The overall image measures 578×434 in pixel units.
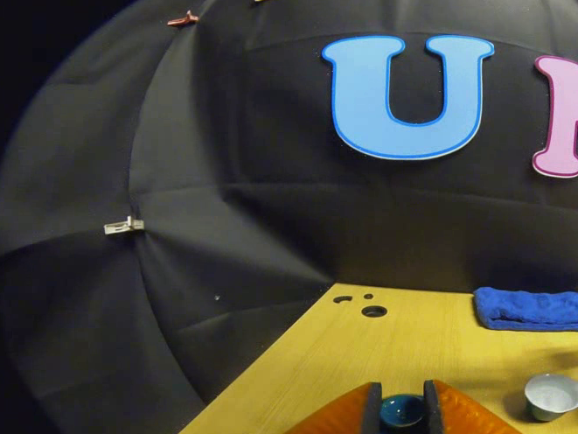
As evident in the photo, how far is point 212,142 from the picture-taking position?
67.4 cm

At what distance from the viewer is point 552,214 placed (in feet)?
1.283

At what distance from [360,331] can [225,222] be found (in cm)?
42.9

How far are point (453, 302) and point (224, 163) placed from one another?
2.208 feet

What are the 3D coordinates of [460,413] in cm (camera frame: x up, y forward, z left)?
(-8.9, 7.1, -6.0)

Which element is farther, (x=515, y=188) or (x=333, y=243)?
(x=333, y=243)

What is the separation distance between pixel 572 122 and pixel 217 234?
0.834 m

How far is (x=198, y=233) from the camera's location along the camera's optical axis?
2.225 ft

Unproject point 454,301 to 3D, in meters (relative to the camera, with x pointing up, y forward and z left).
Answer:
(-0.225, 0.555, -0.380)

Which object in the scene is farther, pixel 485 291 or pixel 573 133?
pixel 485 291

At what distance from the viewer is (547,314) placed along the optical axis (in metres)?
0.360

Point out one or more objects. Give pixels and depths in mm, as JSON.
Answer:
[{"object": "worktop", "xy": [440, 347], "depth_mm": 380}, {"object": "teacup", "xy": [553, 395], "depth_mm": 155}]

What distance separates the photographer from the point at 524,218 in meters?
0.430

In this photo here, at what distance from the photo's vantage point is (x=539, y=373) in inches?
9.06

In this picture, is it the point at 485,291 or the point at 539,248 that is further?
the point at 485,291

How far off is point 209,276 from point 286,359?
1.126 feet

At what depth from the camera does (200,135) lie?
0.671 meters

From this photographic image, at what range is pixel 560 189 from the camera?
36.7cm
